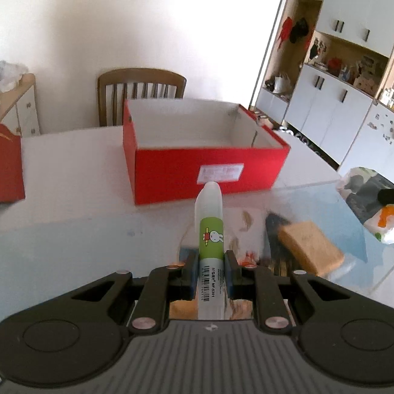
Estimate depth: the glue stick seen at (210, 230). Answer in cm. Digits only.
15.2
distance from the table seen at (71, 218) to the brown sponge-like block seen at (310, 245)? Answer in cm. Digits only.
37.3
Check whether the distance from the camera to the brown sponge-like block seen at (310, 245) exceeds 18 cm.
yep
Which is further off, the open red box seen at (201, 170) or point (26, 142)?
point (26, 142)
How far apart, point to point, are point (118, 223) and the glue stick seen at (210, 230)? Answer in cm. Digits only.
21.9
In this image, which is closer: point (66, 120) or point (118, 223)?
point (118, 223)
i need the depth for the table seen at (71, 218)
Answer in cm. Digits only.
31.7
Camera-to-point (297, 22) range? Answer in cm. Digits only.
216.6
